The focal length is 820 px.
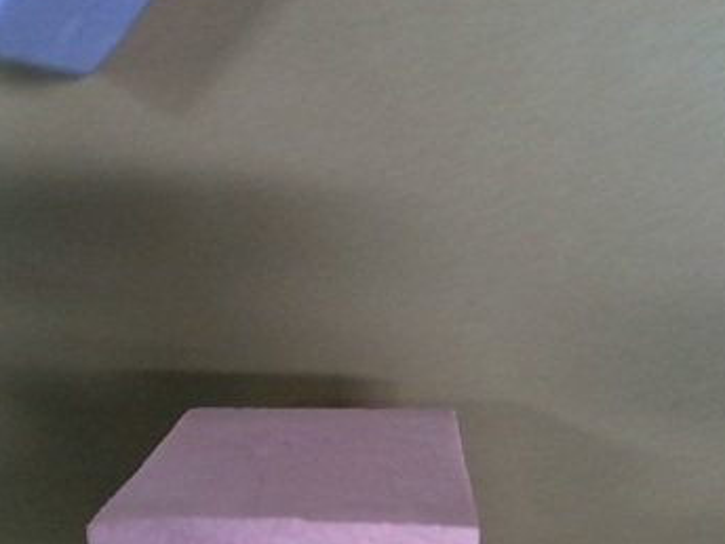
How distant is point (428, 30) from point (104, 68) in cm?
8.5

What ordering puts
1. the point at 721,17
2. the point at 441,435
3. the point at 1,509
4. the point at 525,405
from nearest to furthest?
the point at 441,435 → the point at 721,17 → the point at 525,405 → the point at 1,509

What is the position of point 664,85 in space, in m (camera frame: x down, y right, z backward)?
(-0.045, 0.073, -0.198)

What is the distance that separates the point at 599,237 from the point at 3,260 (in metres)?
0.162

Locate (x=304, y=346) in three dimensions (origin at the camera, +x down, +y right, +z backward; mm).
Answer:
(20, -16, -220)

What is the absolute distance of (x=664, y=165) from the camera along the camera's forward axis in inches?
7.93

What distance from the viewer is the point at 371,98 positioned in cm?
20.7

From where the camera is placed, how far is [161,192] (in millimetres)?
218

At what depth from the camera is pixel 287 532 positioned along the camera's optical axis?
0.118 metres

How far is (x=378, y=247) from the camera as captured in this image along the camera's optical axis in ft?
0.700

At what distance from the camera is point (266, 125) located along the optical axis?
0.211m

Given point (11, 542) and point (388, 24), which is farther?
point (11, 542)

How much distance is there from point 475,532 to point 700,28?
0.457 feet

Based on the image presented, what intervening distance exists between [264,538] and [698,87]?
150 millimetres

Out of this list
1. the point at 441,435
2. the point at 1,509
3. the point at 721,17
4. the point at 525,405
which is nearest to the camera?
the point at 441,435

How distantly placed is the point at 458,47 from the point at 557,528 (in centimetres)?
12.9

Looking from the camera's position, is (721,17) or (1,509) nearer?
(721,17)

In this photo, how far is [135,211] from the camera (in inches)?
8.64

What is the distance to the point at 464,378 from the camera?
0.216 m

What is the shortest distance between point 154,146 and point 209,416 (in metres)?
0.080

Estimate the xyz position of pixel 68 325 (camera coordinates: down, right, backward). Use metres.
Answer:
(0.015, -0.082, -0.227)

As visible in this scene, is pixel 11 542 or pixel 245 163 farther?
pixel 11 542

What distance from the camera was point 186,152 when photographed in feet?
0.706
